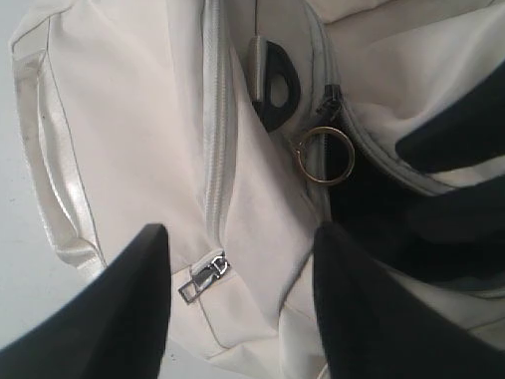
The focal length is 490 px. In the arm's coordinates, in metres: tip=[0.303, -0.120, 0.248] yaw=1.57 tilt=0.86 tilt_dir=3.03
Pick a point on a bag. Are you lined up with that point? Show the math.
Bag: at (217, 69)
Where the gripper would land if lowered straight down: (197, 334)
Offset right in the image ≈ -0.003 m
Offset up in the image ≈ 0.090 m
Image right, in the arm's axes = (cos(yaw), sin(yaw)) = (cos(1.57), sin(1.57)) = (0.001, 1.000)
Image up, in the arm's axes = (-sin(yaw), cos(yaw)) = (-1.000, 0.001)
Move = offset right · image right + offset up · image up = -0.003 · (0.001, 1.000) + 0.090 · (-1.000, 0.001) = (-0.090, -0.003) m
Target = tip + move = (0.303, -0.120) + (-0.090, -0.003) = (0.213, -0.123) m
Length of the move = √((-0.090)² + (-0.003)²) = 0.090 m
Lined up (within 0.02 m)? 0.090 ≥ 0.02, so no
